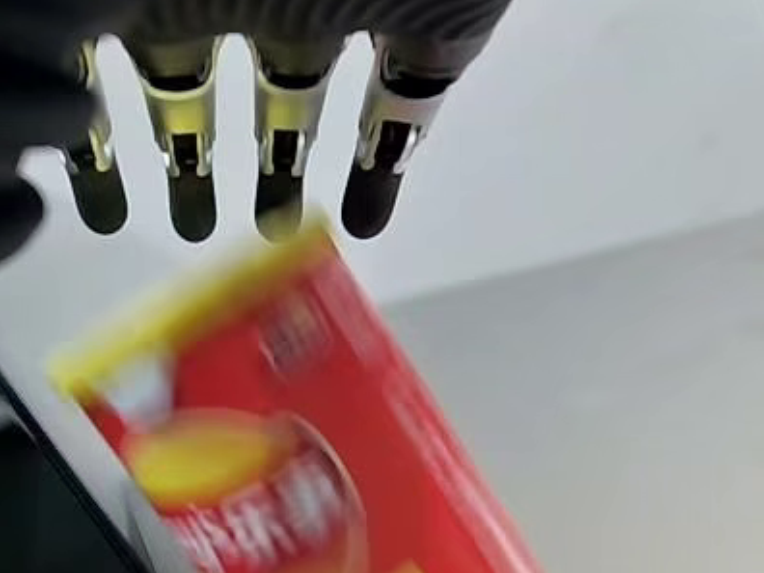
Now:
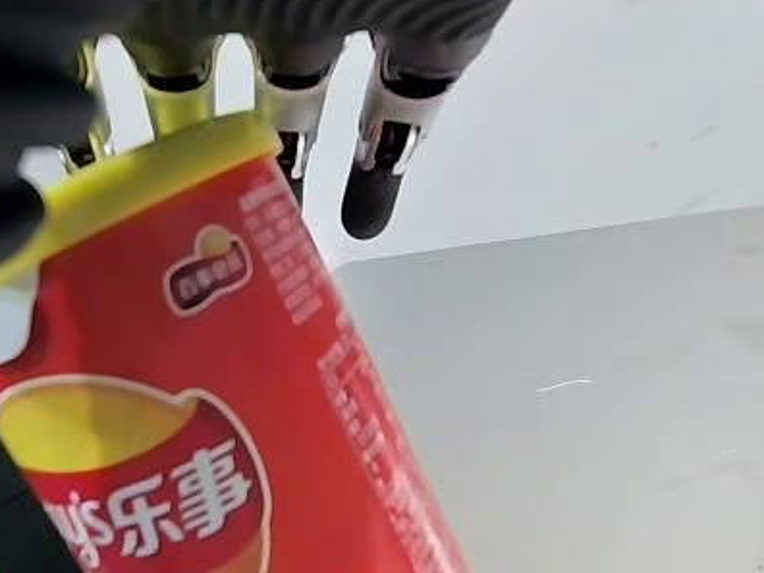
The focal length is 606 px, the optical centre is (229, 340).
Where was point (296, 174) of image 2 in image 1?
on the gripper
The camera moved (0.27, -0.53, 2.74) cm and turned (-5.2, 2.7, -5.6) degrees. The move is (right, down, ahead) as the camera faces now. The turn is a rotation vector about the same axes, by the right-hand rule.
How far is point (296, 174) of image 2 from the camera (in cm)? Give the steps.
Match in image 1: it moves with the camera, so can't triangulate
Depth by eye ≈ 15.4 cm
